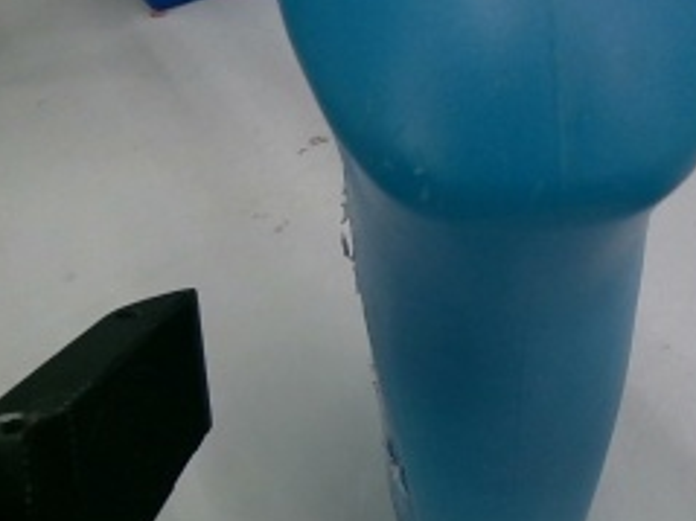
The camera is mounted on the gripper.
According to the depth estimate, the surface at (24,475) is 63 millimeters from the camera.
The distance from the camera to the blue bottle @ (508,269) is 66 millimeters.
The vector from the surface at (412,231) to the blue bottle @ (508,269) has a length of 11 millimeters.
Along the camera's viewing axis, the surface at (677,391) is 192 millimeters out.
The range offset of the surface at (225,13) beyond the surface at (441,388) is 329 millimeters.
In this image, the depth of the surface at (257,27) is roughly 398 millimeters.
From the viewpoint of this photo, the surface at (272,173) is 298 millimeters away.
